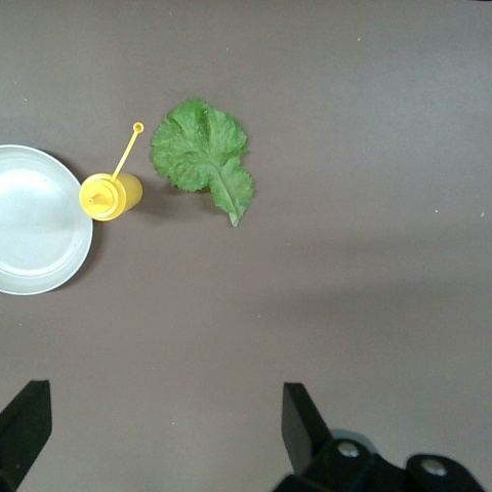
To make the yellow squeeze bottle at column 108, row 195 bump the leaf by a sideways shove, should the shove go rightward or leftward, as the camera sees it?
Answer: Rightward
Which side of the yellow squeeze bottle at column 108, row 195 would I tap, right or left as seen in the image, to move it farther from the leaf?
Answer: Right
